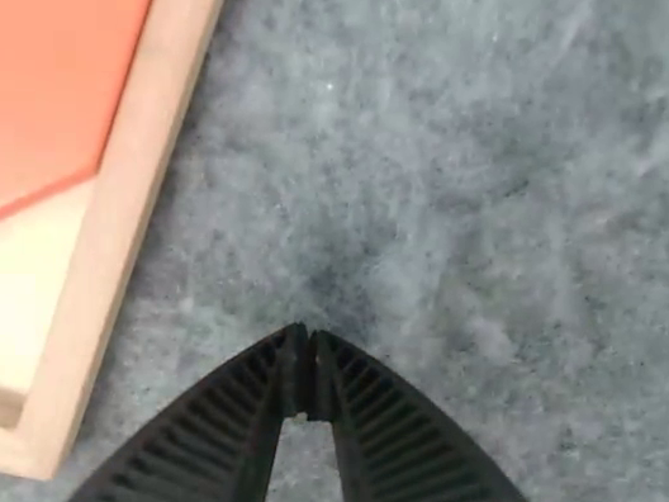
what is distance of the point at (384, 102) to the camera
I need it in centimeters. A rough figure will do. 12
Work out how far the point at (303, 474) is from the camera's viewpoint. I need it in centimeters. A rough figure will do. 13
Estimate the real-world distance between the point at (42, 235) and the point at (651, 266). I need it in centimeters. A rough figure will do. 13
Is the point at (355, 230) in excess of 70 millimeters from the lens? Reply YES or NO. YES
